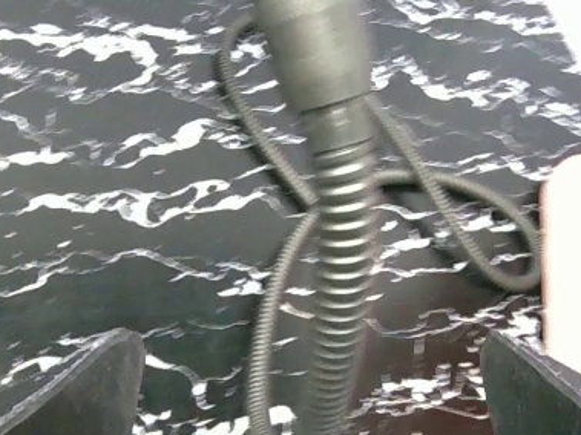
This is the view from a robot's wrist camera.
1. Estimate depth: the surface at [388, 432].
382 mm
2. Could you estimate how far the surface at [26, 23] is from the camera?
447 mm
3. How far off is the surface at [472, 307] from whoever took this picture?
468 mm
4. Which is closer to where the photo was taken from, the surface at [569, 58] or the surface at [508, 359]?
the surface at [508, 359]
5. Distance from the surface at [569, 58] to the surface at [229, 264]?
567 mm
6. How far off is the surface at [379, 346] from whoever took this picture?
415 mm
